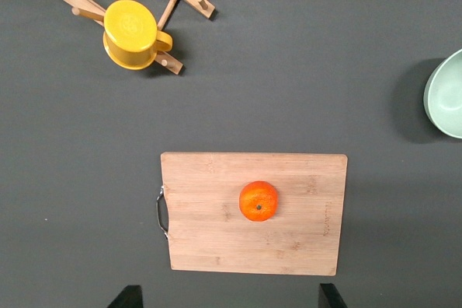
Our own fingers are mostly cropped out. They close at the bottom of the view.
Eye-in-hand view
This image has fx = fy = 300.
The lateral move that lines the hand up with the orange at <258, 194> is 2.2 cm to the right.
